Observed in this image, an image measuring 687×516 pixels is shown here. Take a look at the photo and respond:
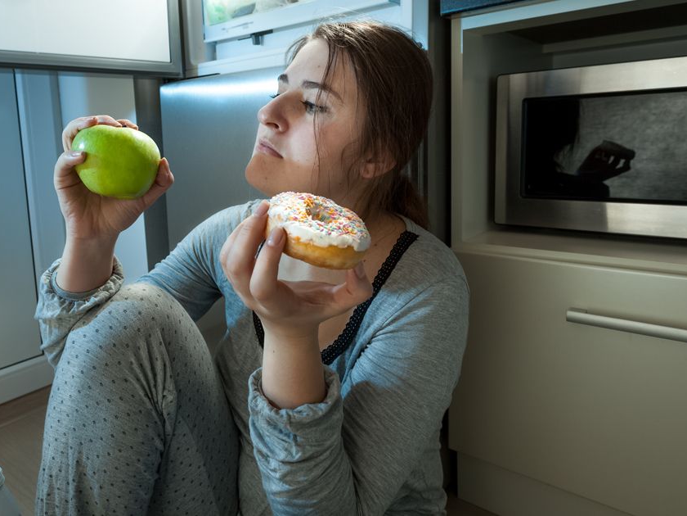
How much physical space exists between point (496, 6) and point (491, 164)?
1.13ft

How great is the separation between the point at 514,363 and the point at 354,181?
499 mm

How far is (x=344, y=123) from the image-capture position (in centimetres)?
83

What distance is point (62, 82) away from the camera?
1.68 m

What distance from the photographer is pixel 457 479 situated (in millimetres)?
1317

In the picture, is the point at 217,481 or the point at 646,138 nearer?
the point at 217,481

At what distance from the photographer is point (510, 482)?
1.23 m

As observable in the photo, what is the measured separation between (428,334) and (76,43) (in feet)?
3.02

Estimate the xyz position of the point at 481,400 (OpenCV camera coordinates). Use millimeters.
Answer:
(270, 282, 1188)

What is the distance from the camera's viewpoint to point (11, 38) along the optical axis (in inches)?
40.2

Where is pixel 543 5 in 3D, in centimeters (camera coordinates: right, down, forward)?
(33, -42, 100)

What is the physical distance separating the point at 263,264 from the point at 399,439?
30cm

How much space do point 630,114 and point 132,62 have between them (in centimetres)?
100

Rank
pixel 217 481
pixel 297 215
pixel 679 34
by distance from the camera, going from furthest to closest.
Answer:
pixel 679 34 → pixel 217 481 → pixel 297 215

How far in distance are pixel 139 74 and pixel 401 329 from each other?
932 mm

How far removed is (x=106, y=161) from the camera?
74 centimetres

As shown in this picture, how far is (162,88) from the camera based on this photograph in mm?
1476

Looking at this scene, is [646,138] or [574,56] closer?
[646,138]

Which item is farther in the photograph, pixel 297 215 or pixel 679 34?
pixel 679 34

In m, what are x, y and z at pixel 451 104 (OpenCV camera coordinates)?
(0.20, -0.29, 1.14)

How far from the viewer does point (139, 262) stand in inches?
60.9

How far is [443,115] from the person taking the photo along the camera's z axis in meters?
1.16

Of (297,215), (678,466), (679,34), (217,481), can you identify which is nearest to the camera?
(297,215)
